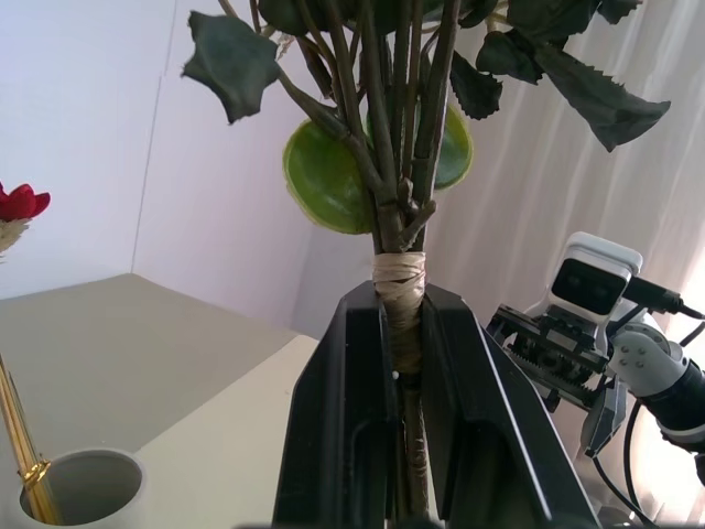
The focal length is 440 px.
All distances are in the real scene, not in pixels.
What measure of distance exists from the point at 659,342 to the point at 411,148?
34.3 cm

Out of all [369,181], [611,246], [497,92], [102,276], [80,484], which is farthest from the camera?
[102,276]

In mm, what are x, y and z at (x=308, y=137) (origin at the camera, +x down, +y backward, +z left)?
(-30, -100, 10)

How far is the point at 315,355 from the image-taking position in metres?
0.075

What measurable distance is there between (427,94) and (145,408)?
1.715 feet

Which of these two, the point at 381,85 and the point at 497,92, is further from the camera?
the point at 497,92

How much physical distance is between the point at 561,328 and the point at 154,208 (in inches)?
33.60

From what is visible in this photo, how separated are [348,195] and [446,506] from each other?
62mm

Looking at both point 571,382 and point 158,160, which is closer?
point 571,382

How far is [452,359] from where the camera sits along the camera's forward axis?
69 mm

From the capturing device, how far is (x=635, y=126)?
10.8 centimetres

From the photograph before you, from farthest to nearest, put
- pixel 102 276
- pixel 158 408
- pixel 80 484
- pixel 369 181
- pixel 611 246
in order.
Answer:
pixel 102 276, pixel 158 408, pixel 611 246, pixel 80 484, pixel 369 181

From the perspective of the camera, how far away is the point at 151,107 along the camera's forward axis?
32.42 inches

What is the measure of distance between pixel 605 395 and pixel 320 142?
0.760 feet

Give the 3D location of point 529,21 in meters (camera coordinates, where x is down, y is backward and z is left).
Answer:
(-0.064, -0.112, -0.046)

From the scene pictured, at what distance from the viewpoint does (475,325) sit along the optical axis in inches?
3.03

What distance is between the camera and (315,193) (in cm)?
9.6

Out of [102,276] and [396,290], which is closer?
[396,290]

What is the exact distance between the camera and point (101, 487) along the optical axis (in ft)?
0.758

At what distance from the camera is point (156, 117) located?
0.844 meters

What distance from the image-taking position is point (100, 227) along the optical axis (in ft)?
2.616

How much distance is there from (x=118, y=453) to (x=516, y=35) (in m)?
0.268

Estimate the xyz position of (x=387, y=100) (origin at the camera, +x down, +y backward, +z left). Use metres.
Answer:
(-0.036, -0.094, -0.008)
